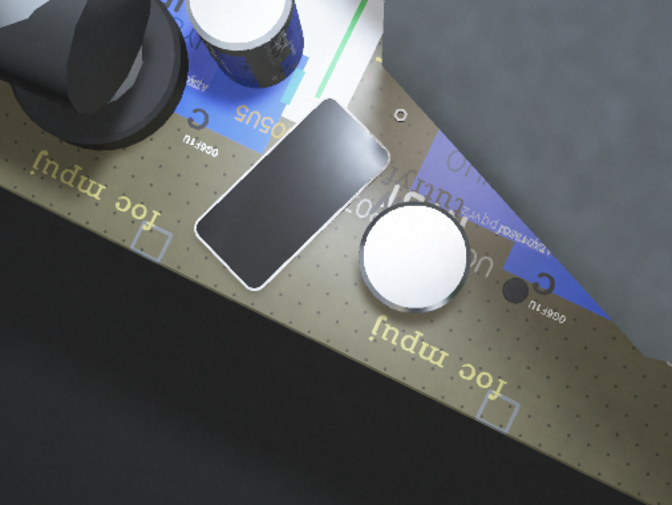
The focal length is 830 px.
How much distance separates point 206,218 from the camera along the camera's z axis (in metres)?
0.66

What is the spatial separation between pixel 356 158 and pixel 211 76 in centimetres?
13.7

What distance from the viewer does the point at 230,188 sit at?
65.9 centimetres

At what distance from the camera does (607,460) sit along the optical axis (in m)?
0.64

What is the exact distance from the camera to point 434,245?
62.2 centimetres

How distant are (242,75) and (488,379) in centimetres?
30.3

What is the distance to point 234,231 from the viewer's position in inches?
25.82

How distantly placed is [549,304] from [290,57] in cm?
27.8

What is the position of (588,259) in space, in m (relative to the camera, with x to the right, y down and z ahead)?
(0.174, 0.005, 0.570)

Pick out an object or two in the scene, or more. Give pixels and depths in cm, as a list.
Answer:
- phone [292,193]: 65.6 cm
- can [415,257]: 62.2 cm
- coin [515,290]: 65.0 cm

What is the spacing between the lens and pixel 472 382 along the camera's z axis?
2.131ft

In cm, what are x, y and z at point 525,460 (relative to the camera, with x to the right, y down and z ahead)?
(32.3, 35.5, 141.4)

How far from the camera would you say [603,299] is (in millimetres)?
620

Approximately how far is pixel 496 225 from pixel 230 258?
0.21 metres

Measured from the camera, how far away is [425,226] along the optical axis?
2.043 feet
